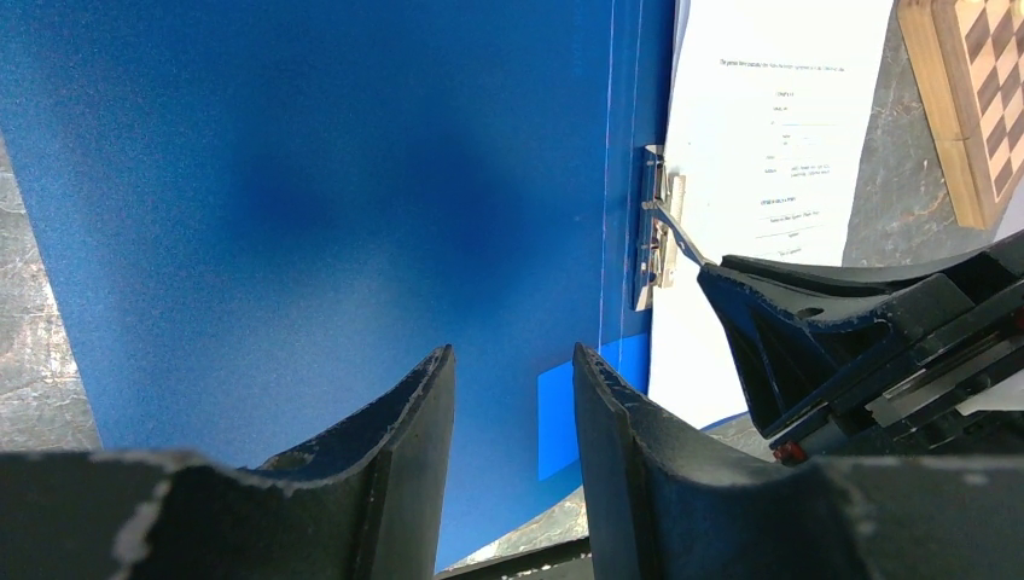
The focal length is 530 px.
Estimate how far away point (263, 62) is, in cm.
19.1
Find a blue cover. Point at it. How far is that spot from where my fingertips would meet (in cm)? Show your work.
Where the fingertips would meet: at (513, 356), depth: about 14.9 cm
Blue cover: at (329, 178), depth: about 21.3 cm
Forward = object depth - fingertip depth = 21.3 - 14.9 = 6.4 cm
Right of the fingertips: about -7.6 cm
Down from the fingertips: about -6.5 cm
Total distance = sqrt(forward^2 + right^2 + down^2) = sqrt(6.4^2 + (-7.6)^2 + (-6.5)^2) = 11.9 cm
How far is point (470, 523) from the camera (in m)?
0.306
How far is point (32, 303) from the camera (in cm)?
17.6
